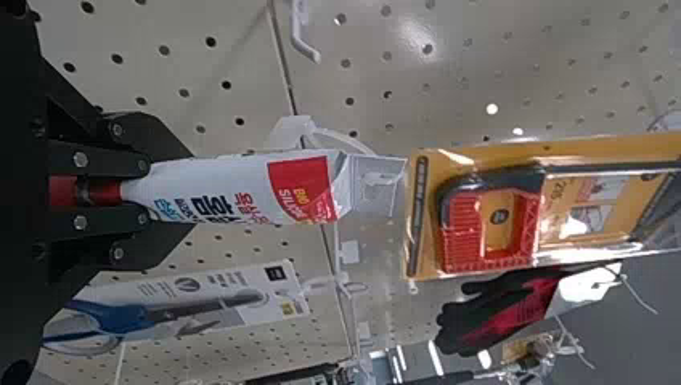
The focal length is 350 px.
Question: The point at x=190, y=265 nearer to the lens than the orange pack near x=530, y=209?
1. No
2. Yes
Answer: 1. No

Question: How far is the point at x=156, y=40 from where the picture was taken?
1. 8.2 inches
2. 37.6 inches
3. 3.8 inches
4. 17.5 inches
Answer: 1. 8.2 inches

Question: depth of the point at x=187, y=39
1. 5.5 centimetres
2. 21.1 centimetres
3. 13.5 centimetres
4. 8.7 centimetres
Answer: 2. 21.1 centimetres

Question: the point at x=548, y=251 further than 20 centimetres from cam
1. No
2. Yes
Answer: 2. Yes

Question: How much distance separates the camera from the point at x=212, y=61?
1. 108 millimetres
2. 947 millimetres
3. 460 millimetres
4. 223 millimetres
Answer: 4. 223 millimetres

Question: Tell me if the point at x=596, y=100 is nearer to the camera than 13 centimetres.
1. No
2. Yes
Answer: 1. No

